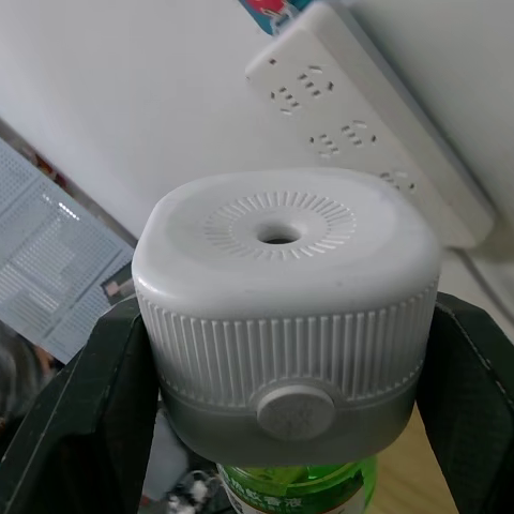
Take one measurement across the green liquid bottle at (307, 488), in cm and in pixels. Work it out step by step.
Real span ~ 3.5 cm
Endpoints: (228, 493), (374, 485)
Apparent span = sqrt((374 - 228)**2 + (493 - 485)**2) = 146 px
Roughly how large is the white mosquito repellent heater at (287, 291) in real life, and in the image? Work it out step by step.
Real span ~ 6.4 cm
Endpoints: (282, 171), (295, 464)
Apparent span = sqrt((295 - 282)**2 + (464 - 171)**2) = 293 px
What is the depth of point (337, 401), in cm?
7.0
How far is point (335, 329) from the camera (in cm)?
6.4
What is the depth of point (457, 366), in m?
0.073
